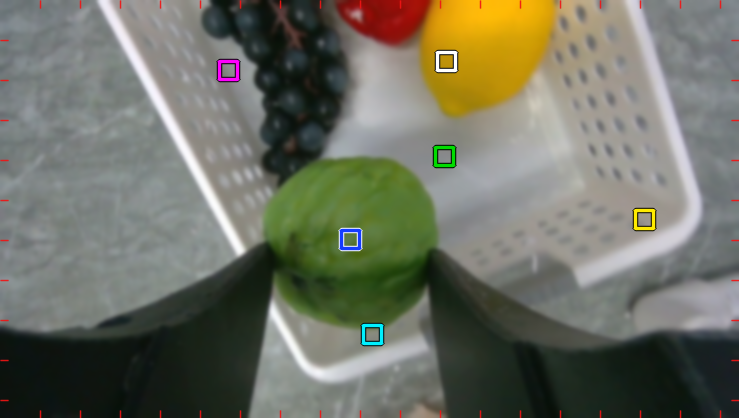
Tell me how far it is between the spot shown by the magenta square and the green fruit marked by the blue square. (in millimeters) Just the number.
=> 175
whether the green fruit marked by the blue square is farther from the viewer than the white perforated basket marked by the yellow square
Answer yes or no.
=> no
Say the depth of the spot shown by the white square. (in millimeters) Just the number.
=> 195
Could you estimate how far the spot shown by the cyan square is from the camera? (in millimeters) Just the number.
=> 201
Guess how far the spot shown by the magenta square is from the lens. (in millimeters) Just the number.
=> 242
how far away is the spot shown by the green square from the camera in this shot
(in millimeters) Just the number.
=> 249
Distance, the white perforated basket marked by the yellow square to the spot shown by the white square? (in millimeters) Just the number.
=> 129
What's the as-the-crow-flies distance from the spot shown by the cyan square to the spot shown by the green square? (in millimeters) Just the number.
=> 123
